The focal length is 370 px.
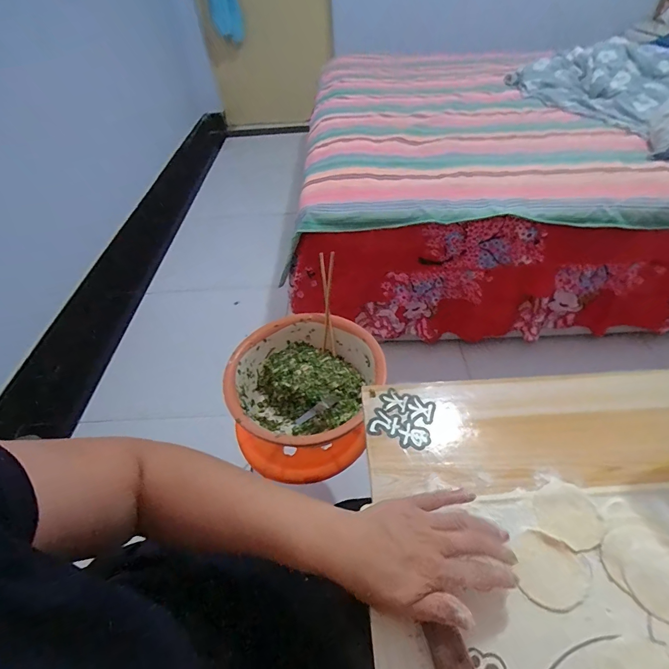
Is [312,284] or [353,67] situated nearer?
[312,284]

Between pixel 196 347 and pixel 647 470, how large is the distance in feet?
4.80

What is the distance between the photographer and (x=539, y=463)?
1.384 feet

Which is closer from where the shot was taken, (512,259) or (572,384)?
(572,384)

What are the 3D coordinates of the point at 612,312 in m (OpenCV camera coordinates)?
(0.839, -0.067, 1.124)

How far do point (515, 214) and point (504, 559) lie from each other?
827mm

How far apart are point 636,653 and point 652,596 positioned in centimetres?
5.1

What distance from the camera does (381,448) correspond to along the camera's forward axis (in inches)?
17.43

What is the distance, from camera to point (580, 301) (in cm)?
109.9

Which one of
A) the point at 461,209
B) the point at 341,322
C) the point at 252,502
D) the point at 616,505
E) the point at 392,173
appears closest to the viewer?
the point at 252,502

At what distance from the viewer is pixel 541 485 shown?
1.317 feet

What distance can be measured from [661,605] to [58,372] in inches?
59.63

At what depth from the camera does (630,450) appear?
1.404 ft

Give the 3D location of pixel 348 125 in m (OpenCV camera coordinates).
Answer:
(0.049, -0.725, 1.289)

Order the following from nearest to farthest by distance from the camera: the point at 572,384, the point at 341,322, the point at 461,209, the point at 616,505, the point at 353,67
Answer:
the point at 616,505 < the point at 572,384 < the point at 341,322 < the point at 461,209 < the point at 353,67

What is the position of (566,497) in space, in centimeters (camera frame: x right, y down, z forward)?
(24.4, 17.1, 39.1)

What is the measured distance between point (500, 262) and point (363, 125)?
2.284 ft

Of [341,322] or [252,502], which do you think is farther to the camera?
[341,322]

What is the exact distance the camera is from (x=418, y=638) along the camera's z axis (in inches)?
12.52

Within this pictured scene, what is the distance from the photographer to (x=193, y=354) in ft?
5.09

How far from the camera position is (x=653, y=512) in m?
0.38

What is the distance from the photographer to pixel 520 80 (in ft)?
5.01

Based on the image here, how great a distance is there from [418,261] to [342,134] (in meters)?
0.53
